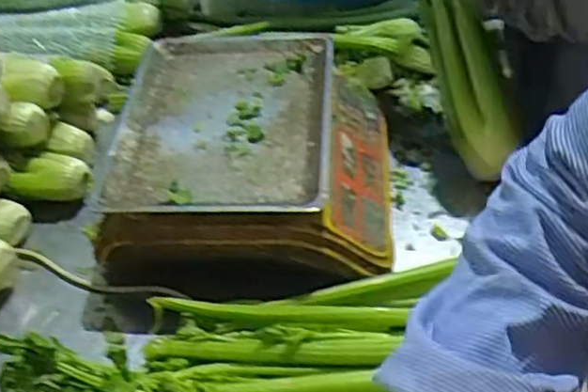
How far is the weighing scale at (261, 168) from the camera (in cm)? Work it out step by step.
Edges: (96, 172), (389, 170)
Physical span ≈ 35.3 cm
Span in pixels = √((389 − 96)² + (172 − 170)²) = 293 px
Focal length ≈ 680 px
Depth = focal length × physical span ÷ span in pixels = 680 × 35.3 ÷ 293 = 81.9 cm
